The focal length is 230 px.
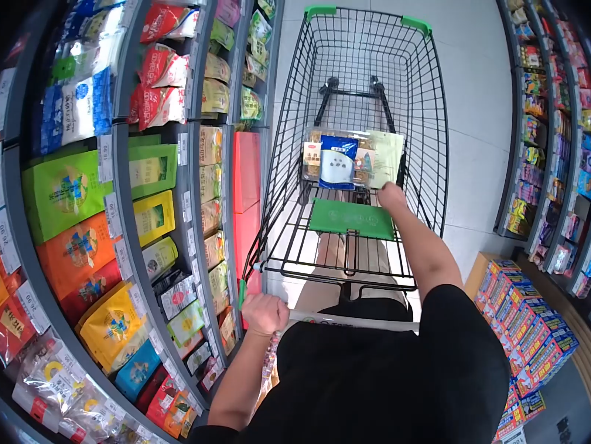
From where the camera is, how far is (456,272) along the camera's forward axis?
0.337 m

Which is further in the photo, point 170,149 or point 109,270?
point 170,149

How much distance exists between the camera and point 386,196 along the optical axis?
626 mm

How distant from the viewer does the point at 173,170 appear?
65.8cm

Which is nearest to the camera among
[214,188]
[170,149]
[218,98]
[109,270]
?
[109,270]

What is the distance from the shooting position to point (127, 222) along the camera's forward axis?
41.6cm

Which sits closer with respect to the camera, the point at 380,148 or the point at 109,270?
the point at 109,270

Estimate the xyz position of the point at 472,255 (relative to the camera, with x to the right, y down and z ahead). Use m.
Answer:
(1.312, 0.228, 1.280)

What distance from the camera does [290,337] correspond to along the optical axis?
0.578m

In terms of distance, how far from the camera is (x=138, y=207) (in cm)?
56.0

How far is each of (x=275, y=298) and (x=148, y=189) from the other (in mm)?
492

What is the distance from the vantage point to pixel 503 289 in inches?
33.90

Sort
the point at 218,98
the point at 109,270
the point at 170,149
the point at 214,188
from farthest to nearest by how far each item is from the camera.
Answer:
the point at 214,188, the point at 218,98, the point at 170,149, the point at 109,270

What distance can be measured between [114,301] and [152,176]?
0.372 metres

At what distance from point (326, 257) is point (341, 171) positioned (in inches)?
19.69

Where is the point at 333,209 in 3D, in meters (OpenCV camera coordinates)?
(0.122, -0.041, 0.725)

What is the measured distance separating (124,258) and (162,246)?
31.0 cm

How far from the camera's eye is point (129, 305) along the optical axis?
0.433 m

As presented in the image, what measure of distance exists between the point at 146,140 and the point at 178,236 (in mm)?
369

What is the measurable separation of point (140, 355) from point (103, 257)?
37.1 cm

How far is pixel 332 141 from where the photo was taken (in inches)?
29.68

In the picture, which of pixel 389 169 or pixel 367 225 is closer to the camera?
pixel 367 225

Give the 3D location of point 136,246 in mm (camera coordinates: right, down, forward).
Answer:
(-387, 52, 447)
